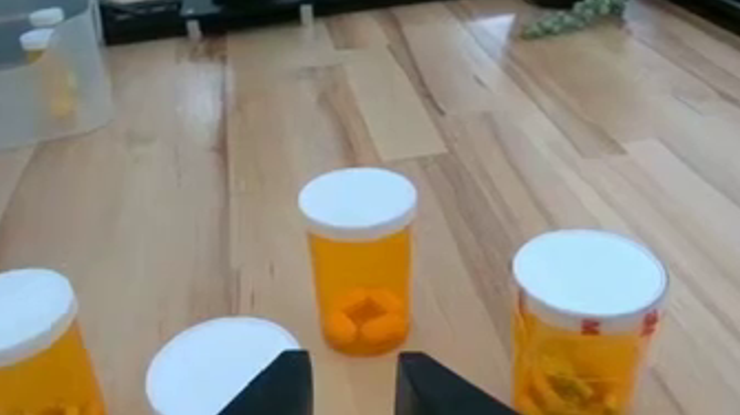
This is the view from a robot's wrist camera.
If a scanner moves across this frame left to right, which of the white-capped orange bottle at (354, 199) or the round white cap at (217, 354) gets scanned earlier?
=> The round white cap
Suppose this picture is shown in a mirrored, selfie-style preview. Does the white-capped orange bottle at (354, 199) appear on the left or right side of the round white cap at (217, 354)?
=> Left
